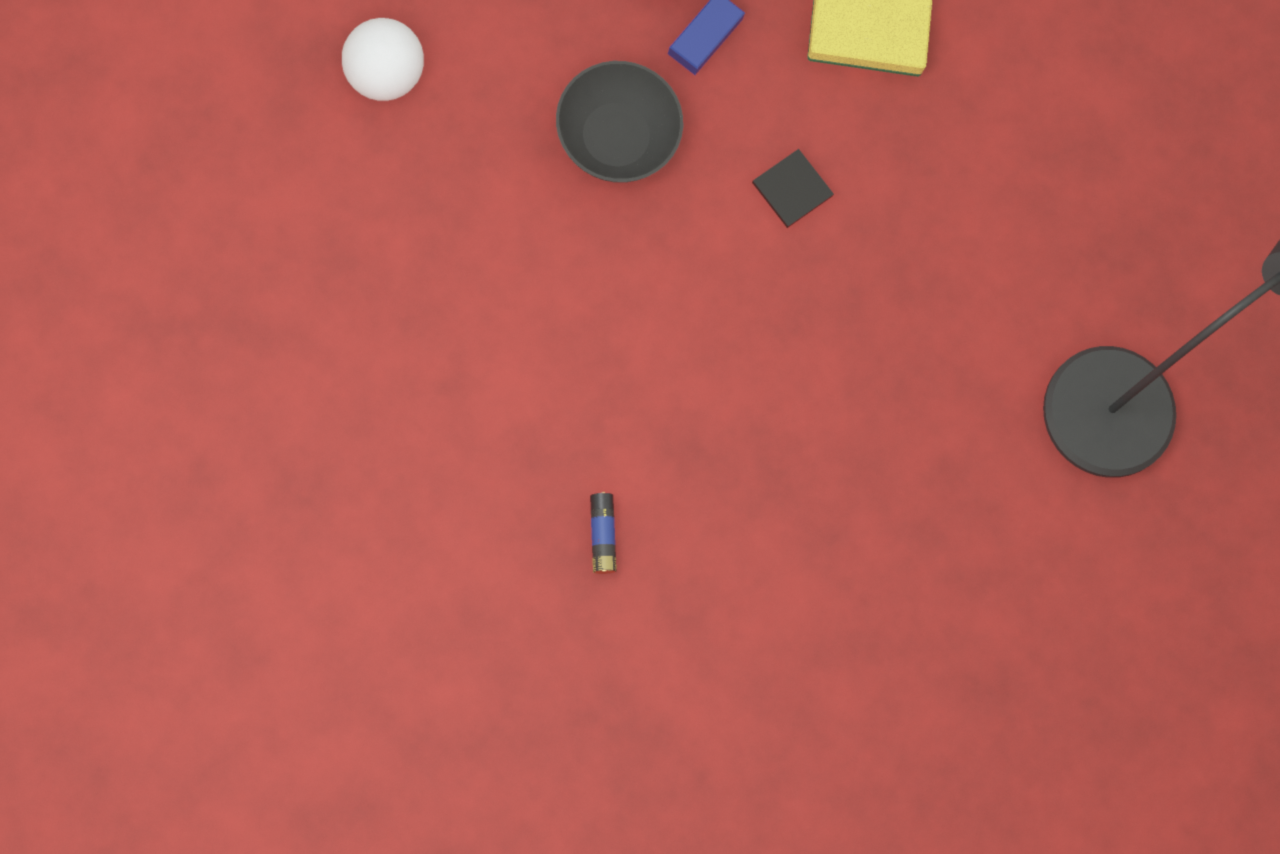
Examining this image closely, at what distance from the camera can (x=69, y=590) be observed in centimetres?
219.1

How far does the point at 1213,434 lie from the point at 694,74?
0.587m

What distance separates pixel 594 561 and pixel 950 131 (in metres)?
0.538

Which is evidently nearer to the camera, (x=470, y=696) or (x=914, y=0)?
(x=470, y=696)

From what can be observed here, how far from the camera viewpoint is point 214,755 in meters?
2.170

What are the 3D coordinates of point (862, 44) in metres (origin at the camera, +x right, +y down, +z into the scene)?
(0.208, -0.358, 2.348)

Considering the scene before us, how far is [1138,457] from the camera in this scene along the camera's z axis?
7.513 ft

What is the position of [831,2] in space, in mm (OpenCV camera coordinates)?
(180, -399, 2355)

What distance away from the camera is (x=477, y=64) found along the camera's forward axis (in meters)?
2.336

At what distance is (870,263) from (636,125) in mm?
253

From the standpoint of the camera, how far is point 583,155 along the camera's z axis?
2314 mm

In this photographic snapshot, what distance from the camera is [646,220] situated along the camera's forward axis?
2316 millimetres

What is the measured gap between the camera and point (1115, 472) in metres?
2.287

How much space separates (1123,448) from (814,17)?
0.494m

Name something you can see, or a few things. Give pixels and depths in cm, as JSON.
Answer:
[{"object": "block", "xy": [705, 34], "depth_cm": 234.2}, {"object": "bowl", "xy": [619, 121], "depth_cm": 233.2}]

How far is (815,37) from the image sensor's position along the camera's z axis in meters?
2.346
